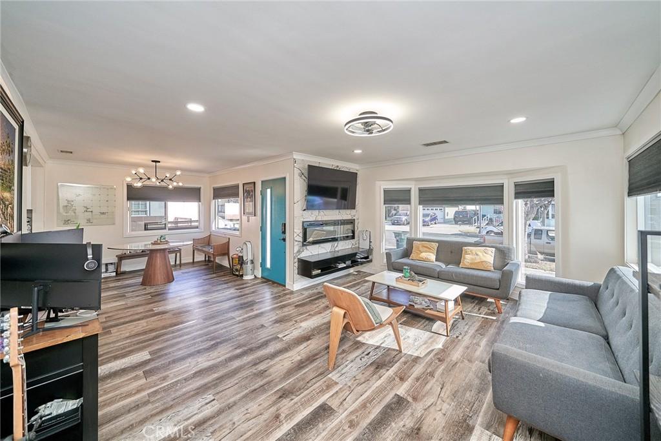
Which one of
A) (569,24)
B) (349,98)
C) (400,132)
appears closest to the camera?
(569,24)

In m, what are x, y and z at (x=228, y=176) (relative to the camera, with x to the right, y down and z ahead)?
(-2.67, -1.15, 6.47)

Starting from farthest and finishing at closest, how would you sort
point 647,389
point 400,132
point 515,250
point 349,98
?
point 515,250 → point 400,132 → point 349,98 → point 647,389

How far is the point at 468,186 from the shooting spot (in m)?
4.88

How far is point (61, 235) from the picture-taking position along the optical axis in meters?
2.01

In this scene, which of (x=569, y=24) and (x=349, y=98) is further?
(x=349, y=98)

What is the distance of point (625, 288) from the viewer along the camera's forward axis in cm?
204

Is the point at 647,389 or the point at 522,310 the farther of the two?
the point at 522,310

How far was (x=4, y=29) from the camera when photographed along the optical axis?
142 cm

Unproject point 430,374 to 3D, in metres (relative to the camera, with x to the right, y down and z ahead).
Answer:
(0.91, 1.40, 2.26)

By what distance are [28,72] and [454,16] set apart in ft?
9.85

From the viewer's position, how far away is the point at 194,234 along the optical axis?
23.7 ft

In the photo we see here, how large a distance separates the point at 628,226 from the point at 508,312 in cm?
177

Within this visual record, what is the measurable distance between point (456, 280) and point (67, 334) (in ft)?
14.6

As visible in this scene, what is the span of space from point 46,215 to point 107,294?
2.48 m

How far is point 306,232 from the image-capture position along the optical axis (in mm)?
4922

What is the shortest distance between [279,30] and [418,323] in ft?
11.1

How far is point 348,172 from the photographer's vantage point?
5602mm

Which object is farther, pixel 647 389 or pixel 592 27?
pixel 592 27

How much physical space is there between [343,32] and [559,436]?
8.60 feet

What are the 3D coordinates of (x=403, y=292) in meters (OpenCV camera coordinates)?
(1.17, 1.15, 3.98)

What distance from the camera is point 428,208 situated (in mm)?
5461

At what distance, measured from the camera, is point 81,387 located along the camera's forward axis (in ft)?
4.85
